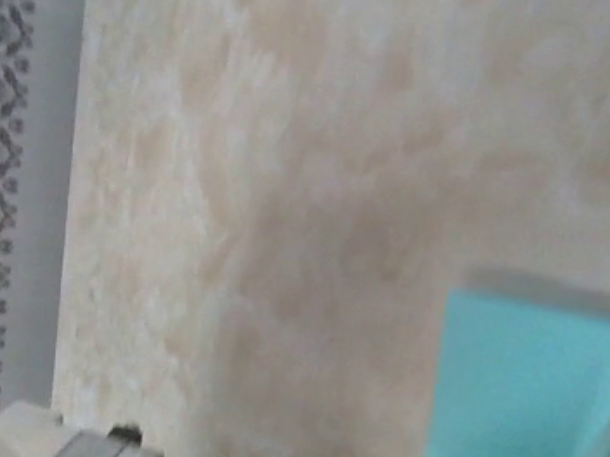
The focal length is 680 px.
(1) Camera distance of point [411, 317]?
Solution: 8.8 in
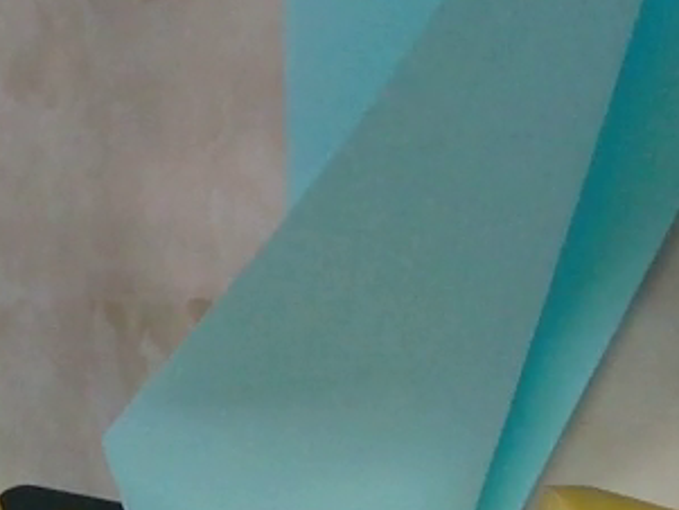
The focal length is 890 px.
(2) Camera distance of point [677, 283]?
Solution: 4.4 in
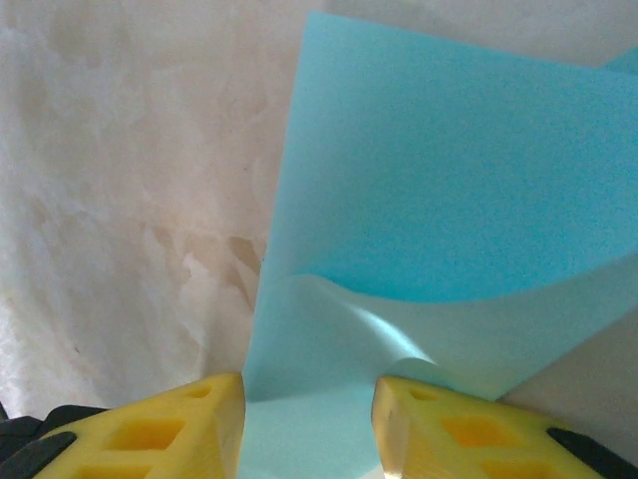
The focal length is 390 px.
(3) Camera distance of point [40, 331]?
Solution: 8.7 in
